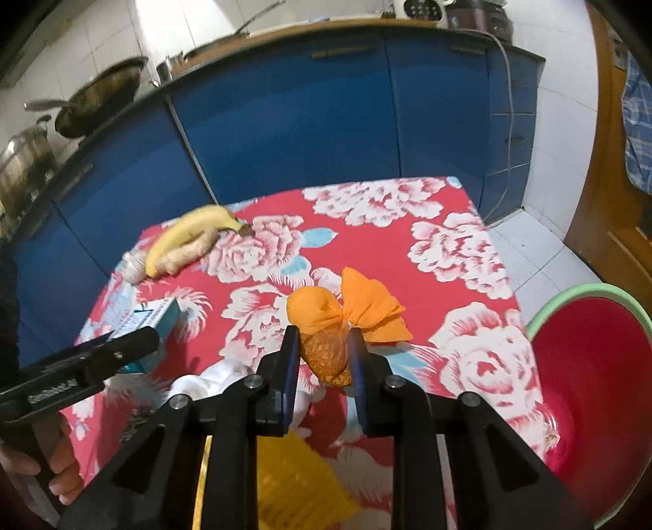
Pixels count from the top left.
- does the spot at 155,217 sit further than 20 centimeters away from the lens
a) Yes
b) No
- a
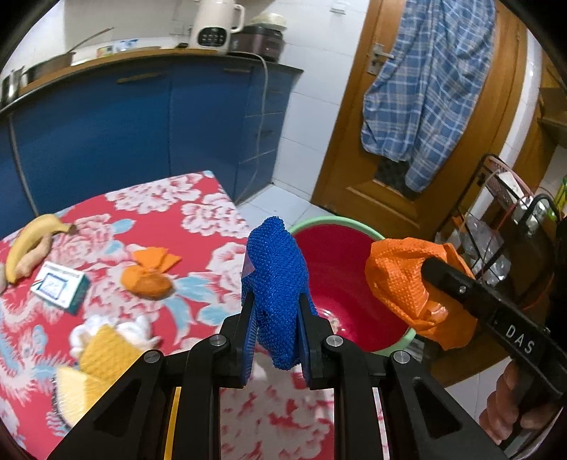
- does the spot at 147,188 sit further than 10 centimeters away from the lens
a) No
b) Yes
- b
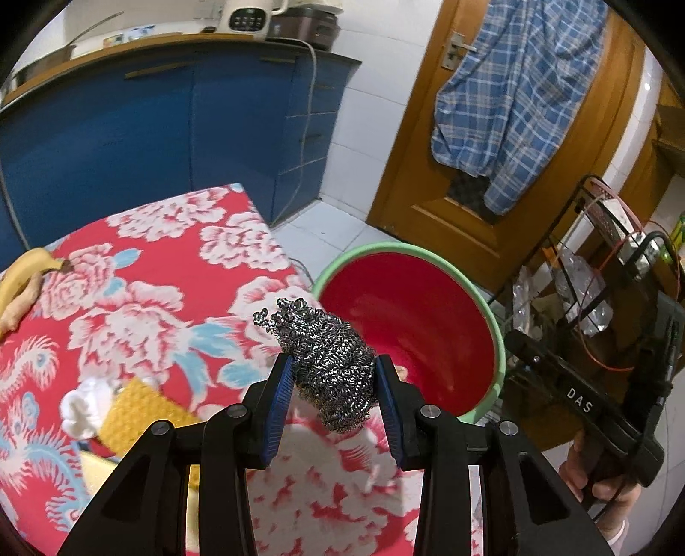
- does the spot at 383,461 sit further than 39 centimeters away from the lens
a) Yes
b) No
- b
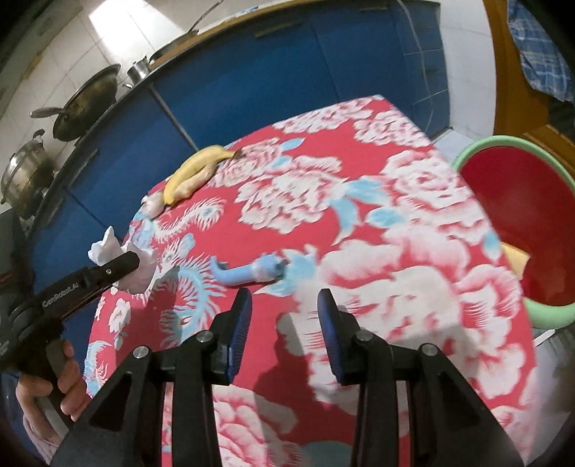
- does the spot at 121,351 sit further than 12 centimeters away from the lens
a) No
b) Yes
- b
